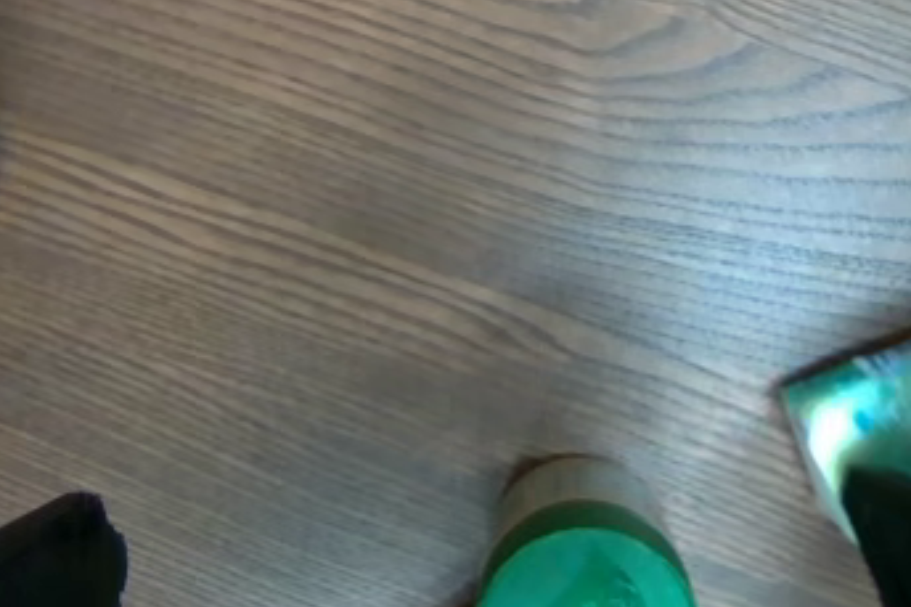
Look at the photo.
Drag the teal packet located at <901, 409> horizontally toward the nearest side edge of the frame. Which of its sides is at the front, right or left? right
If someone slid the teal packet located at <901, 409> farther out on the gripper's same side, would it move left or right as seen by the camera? right
